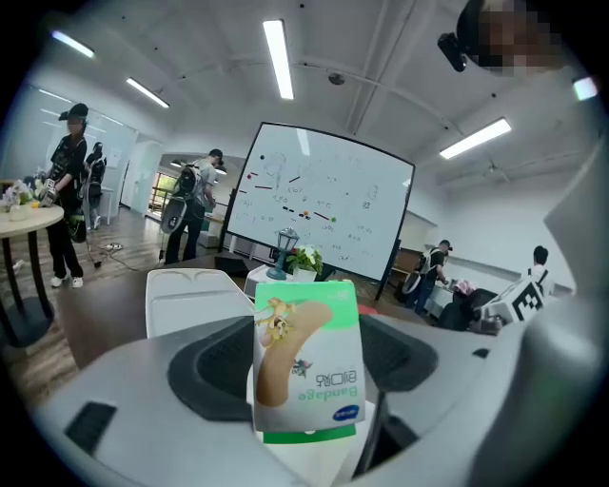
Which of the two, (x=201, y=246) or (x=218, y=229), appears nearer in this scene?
(x=201, y=246)

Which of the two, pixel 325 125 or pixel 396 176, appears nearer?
pixel 396 176

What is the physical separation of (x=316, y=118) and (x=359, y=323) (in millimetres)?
3831

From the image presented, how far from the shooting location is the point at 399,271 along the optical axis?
3.769m

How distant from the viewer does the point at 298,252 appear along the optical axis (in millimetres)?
478

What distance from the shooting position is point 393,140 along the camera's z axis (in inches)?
101.21

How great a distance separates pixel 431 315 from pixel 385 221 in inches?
112.78

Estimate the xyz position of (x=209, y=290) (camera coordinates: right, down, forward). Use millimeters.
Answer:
(-216, 104, 277)

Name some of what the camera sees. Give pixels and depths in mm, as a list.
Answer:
- package (307, 366): 72 mm

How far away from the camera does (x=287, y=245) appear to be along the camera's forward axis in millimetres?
481

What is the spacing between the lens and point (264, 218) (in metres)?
0.949

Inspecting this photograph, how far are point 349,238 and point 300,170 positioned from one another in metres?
0.560

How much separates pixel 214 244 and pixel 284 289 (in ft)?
10.835

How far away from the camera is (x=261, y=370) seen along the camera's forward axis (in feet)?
0.232

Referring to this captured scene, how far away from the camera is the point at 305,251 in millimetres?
473

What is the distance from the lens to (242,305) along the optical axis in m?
0.280

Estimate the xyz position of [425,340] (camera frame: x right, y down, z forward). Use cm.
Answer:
(5.1, 4.1, 4.4)

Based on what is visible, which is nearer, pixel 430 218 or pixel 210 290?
pixel 210 290
